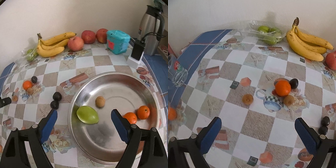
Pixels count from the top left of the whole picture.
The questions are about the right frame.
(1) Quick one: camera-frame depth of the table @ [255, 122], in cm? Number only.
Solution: 19.1
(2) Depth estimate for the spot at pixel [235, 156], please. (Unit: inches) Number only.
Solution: 6.0
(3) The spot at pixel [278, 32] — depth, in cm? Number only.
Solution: 29.1
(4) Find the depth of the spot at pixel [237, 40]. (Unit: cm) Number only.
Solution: 35.9
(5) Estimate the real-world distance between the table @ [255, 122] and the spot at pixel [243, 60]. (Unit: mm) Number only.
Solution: 197
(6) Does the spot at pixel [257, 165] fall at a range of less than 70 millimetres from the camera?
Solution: No.
